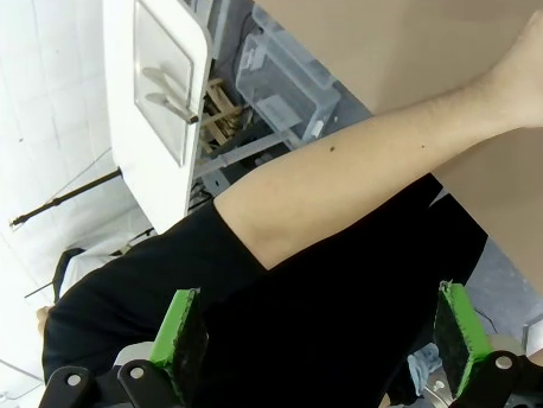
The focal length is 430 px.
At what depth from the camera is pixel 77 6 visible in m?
1.507

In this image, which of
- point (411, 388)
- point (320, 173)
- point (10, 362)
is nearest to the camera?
point (320, 173)

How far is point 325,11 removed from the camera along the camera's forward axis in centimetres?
54.4

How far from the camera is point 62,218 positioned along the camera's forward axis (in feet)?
7.920

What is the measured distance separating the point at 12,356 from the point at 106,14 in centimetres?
317.0

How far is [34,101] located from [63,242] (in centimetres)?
116.7

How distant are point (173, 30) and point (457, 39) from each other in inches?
26.62

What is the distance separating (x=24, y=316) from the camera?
2.794 metres

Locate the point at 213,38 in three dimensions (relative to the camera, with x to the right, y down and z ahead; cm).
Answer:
(-32.9, -90.6, 224.0)

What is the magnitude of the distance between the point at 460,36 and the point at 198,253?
1.176ft

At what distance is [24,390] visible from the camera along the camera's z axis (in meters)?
3.721

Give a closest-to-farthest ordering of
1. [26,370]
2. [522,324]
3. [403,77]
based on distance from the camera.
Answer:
[403,77], [522,324], [26,370]

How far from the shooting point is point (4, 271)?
2327mm

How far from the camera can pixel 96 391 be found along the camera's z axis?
0.304 ft

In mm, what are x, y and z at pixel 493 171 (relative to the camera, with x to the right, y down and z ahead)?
(262, -36, 460)

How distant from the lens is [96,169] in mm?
2317

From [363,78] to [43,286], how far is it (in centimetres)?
288.9

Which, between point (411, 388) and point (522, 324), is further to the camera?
point (411, 388)

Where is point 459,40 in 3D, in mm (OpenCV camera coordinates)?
(205, -178, 416)

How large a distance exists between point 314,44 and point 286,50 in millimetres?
1312

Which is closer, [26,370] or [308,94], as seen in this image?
[308,94]

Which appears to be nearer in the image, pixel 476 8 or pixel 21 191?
pixel 476 8

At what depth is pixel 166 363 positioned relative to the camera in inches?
3.97
